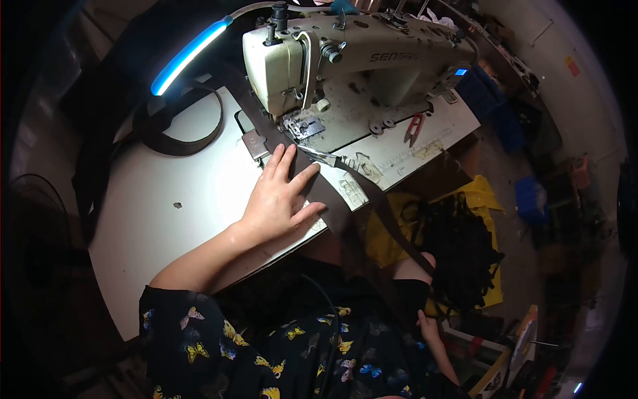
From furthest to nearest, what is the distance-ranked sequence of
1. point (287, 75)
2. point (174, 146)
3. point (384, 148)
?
point (384, 148), point (174, 146), point (287, 75)

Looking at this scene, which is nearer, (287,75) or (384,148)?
(287,75)

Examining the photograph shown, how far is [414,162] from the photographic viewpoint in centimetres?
41.2

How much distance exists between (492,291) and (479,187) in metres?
0.919

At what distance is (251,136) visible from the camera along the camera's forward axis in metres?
0.356

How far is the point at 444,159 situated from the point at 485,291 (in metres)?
1.232

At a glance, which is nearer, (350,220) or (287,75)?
(287,75)

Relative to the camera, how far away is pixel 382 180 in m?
0.390

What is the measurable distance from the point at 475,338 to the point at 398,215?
88.7 cm

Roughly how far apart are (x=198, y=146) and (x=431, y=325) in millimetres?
745

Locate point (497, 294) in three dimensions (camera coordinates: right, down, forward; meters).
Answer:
(1.563, 0.763, 1.199)

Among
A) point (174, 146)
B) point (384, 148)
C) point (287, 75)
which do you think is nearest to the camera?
point (287, 75)

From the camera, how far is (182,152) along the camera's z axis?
12.19 inches

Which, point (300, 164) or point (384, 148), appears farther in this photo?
point (384, 148)

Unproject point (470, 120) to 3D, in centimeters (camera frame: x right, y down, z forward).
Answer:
(48.2, -28.8, 48.9)

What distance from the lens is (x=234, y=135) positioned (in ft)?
1.183

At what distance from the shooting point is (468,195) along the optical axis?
1.300m

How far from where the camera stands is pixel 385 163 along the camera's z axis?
0.400 m

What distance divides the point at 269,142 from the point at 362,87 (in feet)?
0.889

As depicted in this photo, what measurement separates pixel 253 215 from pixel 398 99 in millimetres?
405

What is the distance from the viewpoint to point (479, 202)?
4.292 ft

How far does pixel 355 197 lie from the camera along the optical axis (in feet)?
1.225

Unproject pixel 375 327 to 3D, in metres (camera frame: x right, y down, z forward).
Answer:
(0.092, 0.202, 0.301)
